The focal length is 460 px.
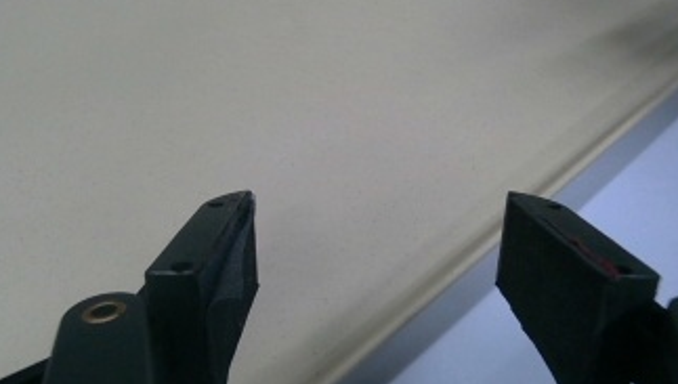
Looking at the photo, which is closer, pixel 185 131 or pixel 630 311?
pixel 630 311

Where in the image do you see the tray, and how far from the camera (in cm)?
(206,78), 24.6 cm

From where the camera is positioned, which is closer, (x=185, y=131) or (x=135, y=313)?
(x=135, y=313)

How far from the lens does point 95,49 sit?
0.831 feet

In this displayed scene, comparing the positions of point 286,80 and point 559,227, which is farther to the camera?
point 286,80

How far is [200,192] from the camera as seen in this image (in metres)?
0.20

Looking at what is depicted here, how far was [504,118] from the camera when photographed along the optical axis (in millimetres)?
242

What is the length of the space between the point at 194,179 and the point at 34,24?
5.92 inches

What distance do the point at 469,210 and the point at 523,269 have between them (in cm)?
11.5

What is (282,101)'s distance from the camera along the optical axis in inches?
9.36

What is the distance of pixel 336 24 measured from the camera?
0.884 ft

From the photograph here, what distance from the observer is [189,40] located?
261 mm

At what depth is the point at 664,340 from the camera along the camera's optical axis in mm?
65

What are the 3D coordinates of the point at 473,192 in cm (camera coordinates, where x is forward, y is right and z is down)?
(21.2, 6.2, 0.0)

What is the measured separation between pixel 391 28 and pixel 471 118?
7.4 centimetres

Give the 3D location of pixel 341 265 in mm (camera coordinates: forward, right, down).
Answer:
(189, 1, 31)

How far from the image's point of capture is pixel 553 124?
24.4 cm

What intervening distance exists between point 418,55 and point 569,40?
9.9 cm
